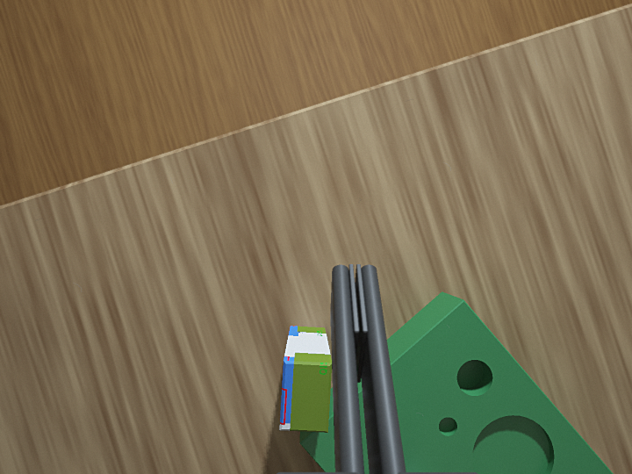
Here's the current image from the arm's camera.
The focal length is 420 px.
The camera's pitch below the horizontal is 89 degrees.
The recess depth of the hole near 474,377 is 1 cm.
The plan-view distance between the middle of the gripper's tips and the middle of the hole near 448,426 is 8 cm.
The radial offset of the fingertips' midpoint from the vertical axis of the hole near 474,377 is 7 cm.
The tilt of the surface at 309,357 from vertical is 1 degree.
